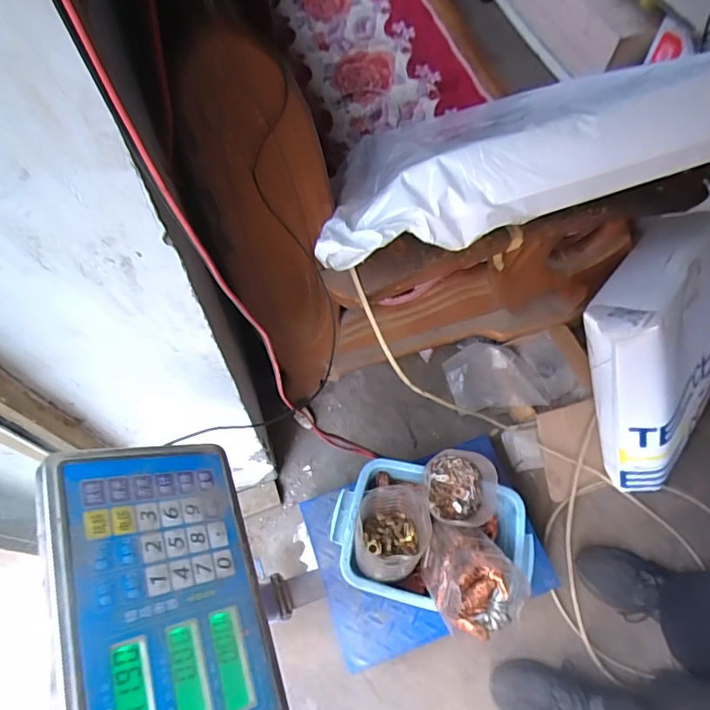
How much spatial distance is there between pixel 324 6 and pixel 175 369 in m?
1.01

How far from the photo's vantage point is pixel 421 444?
104.7cm

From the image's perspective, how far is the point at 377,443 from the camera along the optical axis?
1.04 meters

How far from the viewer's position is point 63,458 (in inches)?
14.10

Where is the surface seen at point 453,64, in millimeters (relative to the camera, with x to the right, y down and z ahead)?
(216, -634, 1089)

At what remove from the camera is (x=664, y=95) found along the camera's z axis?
0.51 metres

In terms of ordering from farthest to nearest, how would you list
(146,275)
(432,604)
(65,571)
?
(432,604) → (146,275) → (65,571)

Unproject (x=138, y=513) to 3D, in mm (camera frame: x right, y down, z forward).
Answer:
(-160, 117, 368)

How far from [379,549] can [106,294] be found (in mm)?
526

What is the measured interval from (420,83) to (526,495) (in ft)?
2.97

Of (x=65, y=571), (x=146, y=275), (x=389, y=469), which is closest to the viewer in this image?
(x=65, y=571)

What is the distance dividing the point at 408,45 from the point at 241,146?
81.7cm

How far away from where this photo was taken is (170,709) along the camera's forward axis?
31.9cm

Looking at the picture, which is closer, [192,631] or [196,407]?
[192,631]

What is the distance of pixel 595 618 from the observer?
2.913 feet

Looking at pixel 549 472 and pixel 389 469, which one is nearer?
pixel 389 469

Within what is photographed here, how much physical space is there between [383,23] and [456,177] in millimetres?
833

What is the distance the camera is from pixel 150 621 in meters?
0.34

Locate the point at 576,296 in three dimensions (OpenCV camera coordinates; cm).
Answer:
(44.2, -11.7, 99.3)

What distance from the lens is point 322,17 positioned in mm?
1106

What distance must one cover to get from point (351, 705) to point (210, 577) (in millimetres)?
629

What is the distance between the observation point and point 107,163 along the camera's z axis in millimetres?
290

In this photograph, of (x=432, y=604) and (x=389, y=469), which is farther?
(x=389, y=469)
